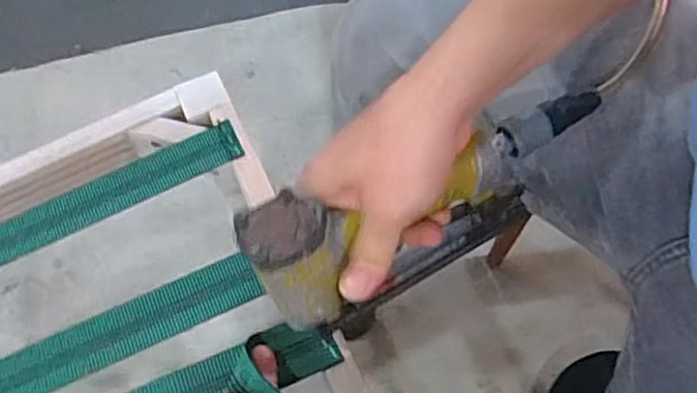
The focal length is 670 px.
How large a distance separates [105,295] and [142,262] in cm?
7.4

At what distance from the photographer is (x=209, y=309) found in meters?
0.525

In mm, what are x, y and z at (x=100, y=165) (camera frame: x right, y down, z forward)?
(-239, -29, 645)

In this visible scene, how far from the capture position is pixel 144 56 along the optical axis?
1280 millimetres

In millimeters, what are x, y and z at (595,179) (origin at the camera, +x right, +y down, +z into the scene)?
(176, -12, 479)

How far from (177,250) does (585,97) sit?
76.9 cm

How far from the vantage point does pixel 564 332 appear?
94.4 centimetres

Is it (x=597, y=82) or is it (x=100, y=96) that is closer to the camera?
(x=597, y=82)

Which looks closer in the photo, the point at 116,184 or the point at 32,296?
the point at 116,184

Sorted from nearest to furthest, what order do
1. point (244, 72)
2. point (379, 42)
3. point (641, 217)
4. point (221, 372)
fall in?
point (641, 217) → point (221, 372) → point (379, 42) → point (244, 72)

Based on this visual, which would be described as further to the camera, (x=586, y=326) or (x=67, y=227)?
(x=586, y=326)

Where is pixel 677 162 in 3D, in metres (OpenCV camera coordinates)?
(0.216, -0.022, 0.439)

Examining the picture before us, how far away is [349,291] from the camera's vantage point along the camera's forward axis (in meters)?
0.400

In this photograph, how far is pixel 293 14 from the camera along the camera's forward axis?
1294 mm

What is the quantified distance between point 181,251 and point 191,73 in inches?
15.41

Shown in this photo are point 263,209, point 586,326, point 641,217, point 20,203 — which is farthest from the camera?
point 586,326

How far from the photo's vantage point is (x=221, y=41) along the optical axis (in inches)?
51.08

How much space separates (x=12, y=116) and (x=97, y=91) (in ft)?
0.503

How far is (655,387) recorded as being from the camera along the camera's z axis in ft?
1.336

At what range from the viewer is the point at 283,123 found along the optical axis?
117.8 centimetres

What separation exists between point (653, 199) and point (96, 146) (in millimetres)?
482

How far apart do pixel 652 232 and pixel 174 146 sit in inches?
16.07

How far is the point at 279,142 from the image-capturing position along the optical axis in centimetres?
116.2
